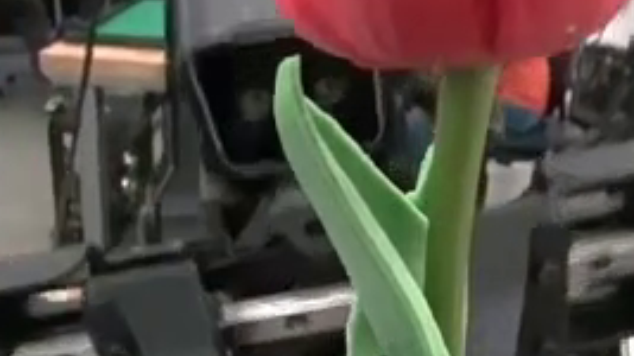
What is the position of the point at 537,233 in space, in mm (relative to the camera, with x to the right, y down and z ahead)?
(50, 13, 172)

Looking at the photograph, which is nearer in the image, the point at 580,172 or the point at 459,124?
the point at 459,124

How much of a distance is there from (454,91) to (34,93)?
14.181ft

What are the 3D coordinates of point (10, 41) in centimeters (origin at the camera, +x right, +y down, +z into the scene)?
(-149.8, -65.7, 394.4)

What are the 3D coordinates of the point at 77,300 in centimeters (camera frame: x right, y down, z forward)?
(-5.8, 3.0, 18.7)

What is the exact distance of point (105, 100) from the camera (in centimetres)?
193.1

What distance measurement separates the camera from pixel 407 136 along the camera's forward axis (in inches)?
7.48

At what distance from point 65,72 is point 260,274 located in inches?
70.77

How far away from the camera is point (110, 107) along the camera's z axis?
1937 mm

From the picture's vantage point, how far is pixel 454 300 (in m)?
0.096

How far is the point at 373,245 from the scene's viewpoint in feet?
0.306

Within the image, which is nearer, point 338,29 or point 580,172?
point 338,29

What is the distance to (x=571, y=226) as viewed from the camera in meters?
0.176

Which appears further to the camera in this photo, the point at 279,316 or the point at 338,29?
the point at 279,316

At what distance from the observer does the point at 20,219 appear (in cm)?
295.4

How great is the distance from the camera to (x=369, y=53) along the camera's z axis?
8.4 centimetres

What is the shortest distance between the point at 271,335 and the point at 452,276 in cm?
10.3

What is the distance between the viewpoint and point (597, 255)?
0.592 feet

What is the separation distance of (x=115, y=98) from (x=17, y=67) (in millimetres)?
2285

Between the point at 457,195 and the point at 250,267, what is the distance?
0.106 m
